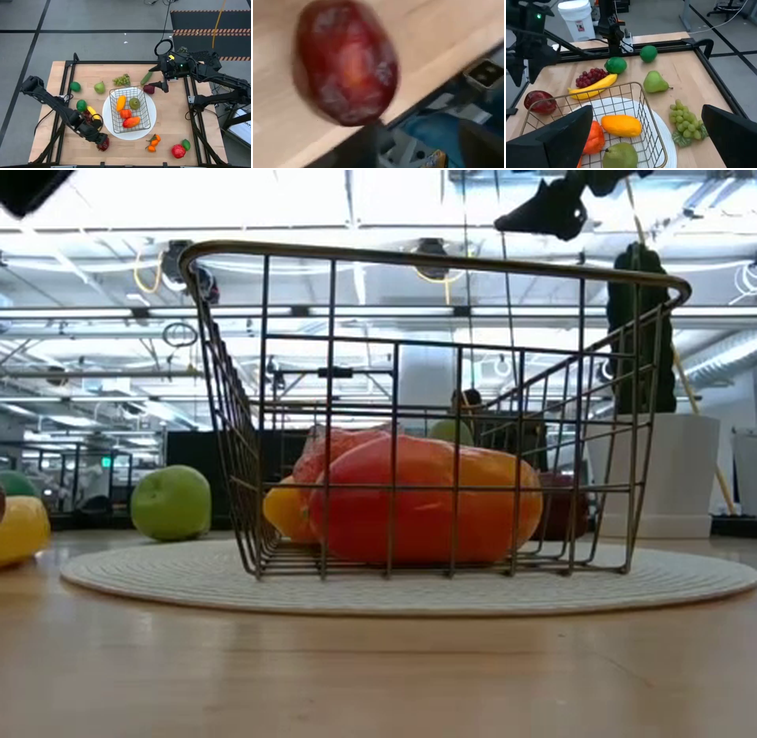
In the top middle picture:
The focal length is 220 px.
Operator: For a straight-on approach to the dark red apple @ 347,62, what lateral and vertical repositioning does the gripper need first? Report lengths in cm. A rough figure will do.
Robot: Go 4cm left and 3cm up.
